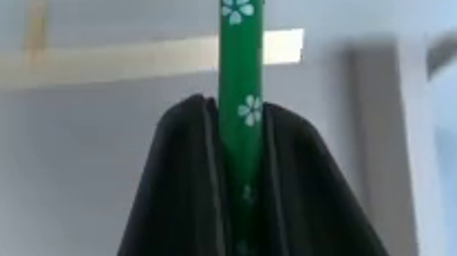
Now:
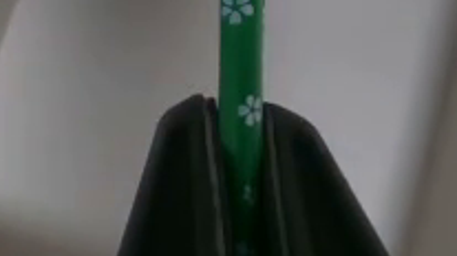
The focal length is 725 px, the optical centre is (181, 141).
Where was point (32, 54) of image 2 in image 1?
[13, 243]
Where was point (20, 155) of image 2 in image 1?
out of view
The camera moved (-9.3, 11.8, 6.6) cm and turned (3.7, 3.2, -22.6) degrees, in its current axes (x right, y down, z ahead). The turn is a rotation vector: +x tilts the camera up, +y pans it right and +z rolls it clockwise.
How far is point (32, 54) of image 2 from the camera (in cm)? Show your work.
Same point in image 1: (13, 243)
Lens distortion: small
Without the rotation = (13, 243) rotated by (-3.7, -3.2, 22.6) degrees = (-67, 209)
Disparity in y = 209 - 54 = 155 px
Pixels from centre = 209 - 141 = 68 px
Depth = (focal length * move down - pixels from centre * move ahead) / disparity = (725 * 11.8 - 68 * 6.6) / 155 = (8555 - 448.8) / 155 = 8106.2 / 155 = 52.3 cm
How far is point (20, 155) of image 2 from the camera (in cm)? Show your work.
Same point in image 1: out of view, so can't triangulate
Estimated depth ≈ 50.6 cm
